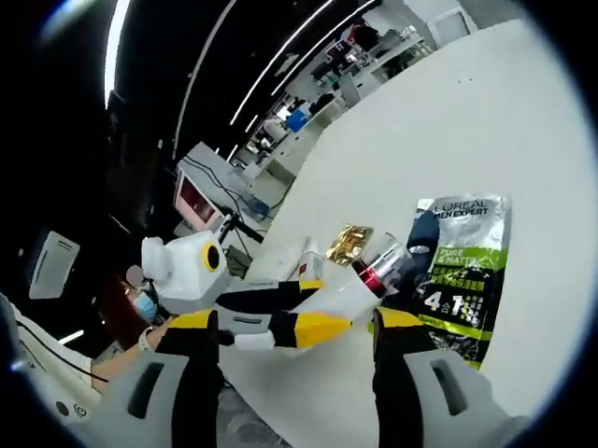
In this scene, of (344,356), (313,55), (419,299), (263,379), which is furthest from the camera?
(313,55)

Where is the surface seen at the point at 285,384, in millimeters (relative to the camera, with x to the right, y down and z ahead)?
(-13, 200, 187)

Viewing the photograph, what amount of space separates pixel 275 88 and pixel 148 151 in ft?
18.582

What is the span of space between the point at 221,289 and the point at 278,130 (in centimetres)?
484.4

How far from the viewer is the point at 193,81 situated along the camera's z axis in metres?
2.295

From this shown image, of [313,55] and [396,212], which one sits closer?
[396,212]

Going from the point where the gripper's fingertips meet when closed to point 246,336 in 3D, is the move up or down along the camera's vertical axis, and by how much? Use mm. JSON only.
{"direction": "down", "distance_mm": 35}

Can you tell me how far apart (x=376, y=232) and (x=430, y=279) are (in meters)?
0.110

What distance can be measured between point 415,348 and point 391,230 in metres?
0.179

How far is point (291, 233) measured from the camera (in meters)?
0.478

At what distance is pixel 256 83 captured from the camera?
4201mm

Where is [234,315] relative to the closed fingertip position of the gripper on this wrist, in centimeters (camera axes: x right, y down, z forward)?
(-6.6, 2.5, 3.0)

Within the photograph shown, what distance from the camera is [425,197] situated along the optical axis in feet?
0.652

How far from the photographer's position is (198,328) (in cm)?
8.2

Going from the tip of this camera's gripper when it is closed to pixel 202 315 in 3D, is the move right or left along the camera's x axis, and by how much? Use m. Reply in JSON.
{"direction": "left", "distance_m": 0.065}

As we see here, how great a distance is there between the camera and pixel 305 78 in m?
4.574

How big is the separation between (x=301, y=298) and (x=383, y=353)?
14.4 centimetres

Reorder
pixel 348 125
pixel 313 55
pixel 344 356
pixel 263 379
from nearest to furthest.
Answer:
pixel 344 356 → pixel 263 379 → pixel 348 125 → pixel 313 55

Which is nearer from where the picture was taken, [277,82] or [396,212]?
[396,212]

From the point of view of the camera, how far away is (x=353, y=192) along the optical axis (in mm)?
351

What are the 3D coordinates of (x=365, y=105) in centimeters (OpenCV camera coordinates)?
(29.6, -50.9, 69.1)

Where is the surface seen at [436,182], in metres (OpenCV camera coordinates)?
(0.172, -0.051, 0.193)

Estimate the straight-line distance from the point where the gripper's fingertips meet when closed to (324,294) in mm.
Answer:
47

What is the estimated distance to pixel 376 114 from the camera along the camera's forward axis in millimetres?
521

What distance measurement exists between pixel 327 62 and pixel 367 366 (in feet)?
19.595

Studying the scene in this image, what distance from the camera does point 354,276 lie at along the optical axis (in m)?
0.162

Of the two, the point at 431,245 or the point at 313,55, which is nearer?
the point at 431,245
